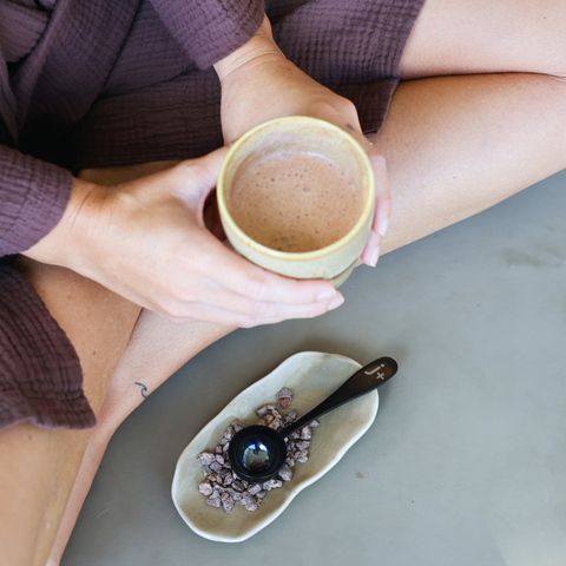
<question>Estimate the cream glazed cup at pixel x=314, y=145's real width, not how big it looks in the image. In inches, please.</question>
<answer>roughly 3.4 inches</answer>
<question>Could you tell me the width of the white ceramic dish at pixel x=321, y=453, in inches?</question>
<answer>roughly 3.4 inches</answer>
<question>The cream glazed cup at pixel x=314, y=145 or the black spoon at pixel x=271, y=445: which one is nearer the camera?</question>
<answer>the cream glazed cup</answer>
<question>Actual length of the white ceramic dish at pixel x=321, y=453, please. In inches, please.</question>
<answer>roughly 6.9 inches</answer>
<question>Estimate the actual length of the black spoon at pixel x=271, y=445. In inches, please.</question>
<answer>roughly 5.6 inches</answer>
